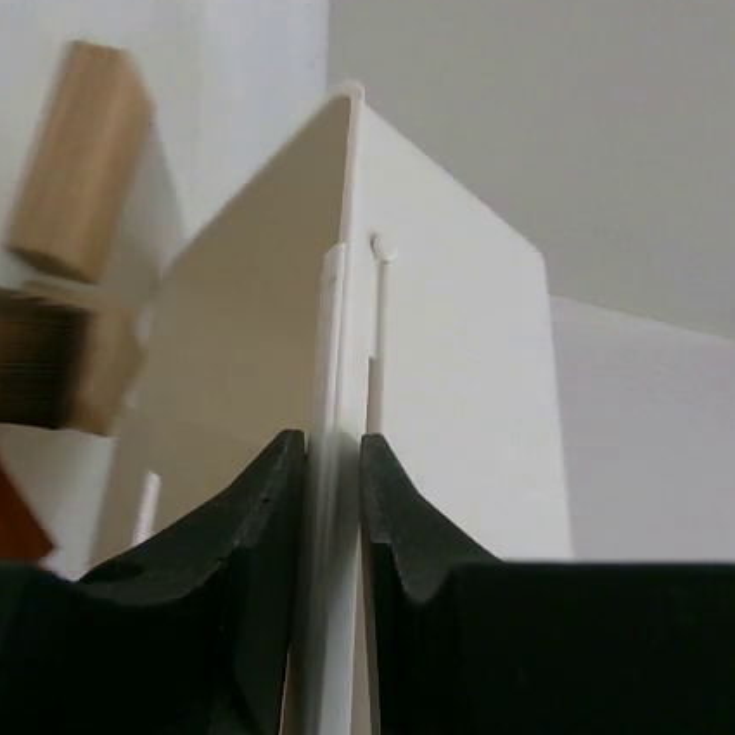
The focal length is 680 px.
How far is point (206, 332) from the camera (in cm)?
21.4
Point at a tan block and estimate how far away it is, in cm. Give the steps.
Pixel: (83, 168)
Edge pixels: (47, 272), (121, 51)
Size in the image = √((121 - 47)² + (272 - 51)²) = 233 px
Actual size ≈ 6.1 cm
Distance from the camera = focal length · actual size / size in the image = 680 · 6.1 / 233 = 17.8 cm
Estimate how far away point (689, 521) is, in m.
0.738
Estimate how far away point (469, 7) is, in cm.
50.1
